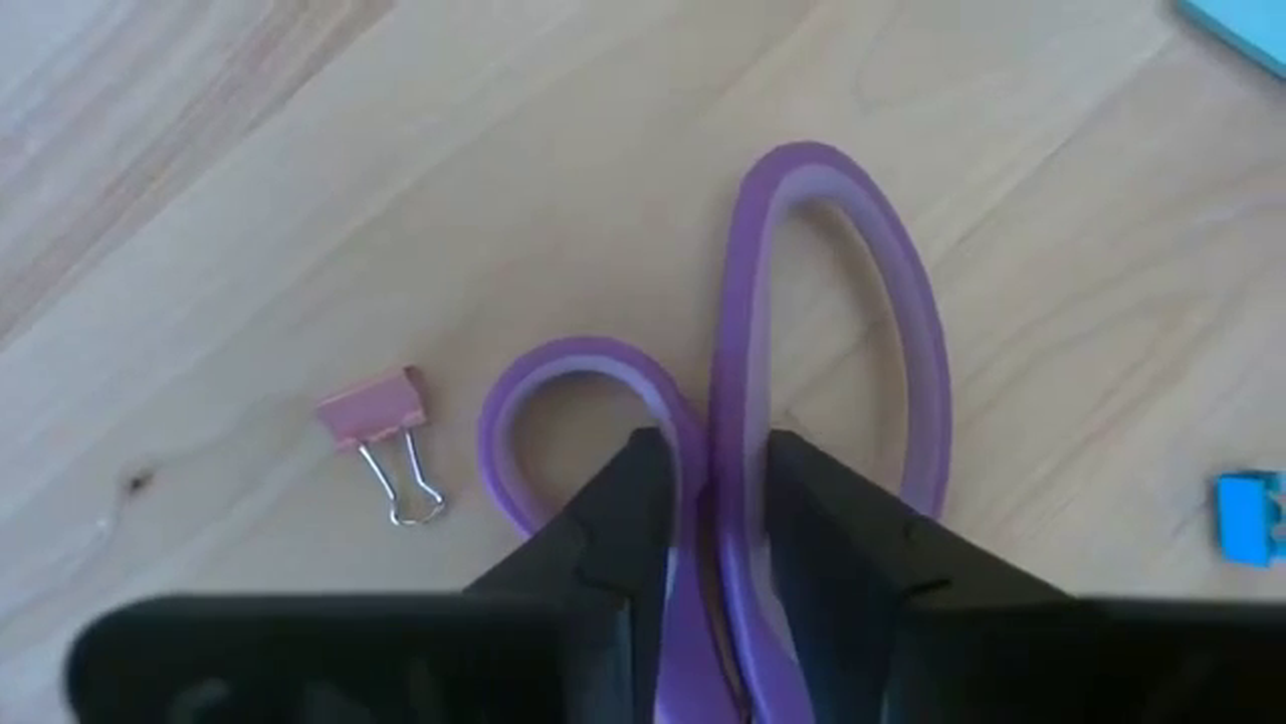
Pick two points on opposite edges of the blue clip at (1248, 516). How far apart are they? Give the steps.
Real size ≈ 1.7 cm
Opposite edges: (1248, 471), (1248, 566)
Apparent size = 566 - 471 = 95 px
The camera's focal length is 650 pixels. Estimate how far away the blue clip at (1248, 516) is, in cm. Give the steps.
Depth = focal length * real size / apparent size = 650 * 1.7 / 95 = 11.6 cm
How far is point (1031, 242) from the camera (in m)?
0.11
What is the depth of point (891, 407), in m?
0.11
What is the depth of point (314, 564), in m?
0.10
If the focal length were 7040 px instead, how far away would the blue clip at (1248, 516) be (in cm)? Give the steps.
Depth = focal length * real size / apparent size = 7040 * 1.7 / 95 = 126.0 cm
